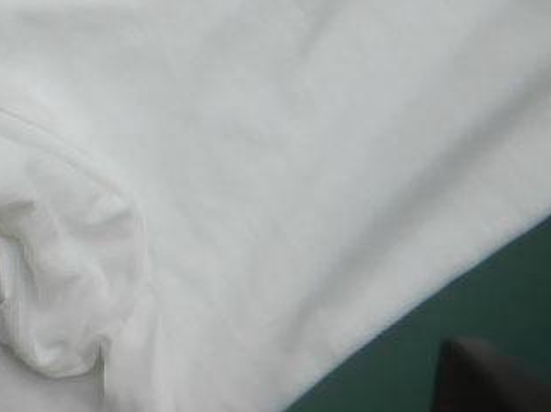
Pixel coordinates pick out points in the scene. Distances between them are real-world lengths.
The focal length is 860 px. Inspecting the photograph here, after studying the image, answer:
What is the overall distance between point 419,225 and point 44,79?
16.6 centimetres

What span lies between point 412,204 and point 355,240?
0.030 meters

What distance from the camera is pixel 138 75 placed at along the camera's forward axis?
1.122 ft

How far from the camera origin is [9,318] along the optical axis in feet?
1.028

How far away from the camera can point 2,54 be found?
1.069 feet

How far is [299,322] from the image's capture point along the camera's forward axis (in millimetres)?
351

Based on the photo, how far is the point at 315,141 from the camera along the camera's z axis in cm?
36.0

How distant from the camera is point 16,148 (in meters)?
0.315

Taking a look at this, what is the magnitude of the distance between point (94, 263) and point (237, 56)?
0.342 ft

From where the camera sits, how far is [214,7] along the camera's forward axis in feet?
1.159

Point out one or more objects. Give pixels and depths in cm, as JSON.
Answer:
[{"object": "white short-sleeved cotton T-shirt", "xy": [193, 61], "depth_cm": 34.9}]

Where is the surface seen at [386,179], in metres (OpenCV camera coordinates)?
(0.046, -0.011, 0.366)

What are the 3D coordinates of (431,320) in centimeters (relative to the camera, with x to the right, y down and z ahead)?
(6.4, 4.7, 37.0)

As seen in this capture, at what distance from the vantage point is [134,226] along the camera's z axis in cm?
33.2

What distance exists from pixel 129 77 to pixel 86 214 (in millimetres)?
60
